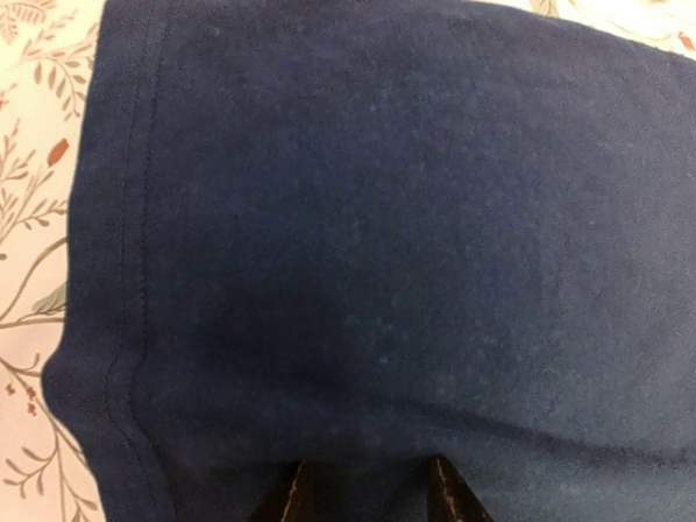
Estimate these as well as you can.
To line the gripper up with the navy cloth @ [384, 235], it should move 0.4 centimetres to the right and 5.1 centimetres up.
In the pointing direction, the distance still to close between the jaws and the navy cloth is 3.6 centimetres.
